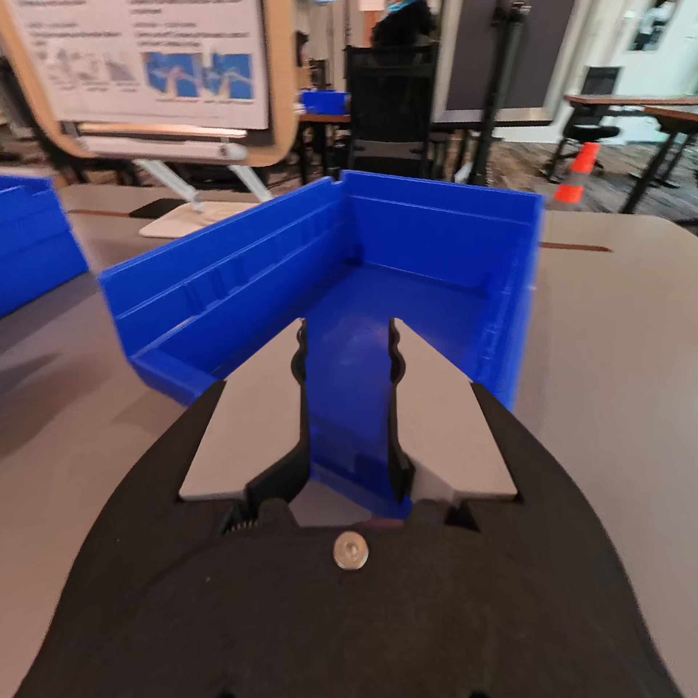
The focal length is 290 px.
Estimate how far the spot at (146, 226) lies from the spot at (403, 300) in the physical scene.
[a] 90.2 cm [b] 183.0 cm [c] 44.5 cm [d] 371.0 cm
c
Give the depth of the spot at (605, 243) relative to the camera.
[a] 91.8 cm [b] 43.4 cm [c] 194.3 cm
b
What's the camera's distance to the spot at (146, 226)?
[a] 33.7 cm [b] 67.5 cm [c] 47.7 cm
c
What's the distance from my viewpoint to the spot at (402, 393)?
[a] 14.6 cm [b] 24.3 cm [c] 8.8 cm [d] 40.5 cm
c
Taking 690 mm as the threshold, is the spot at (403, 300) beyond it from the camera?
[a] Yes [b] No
b
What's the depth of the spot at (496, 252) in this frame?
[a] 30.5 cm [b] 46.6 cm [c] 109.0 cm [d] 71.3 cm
a
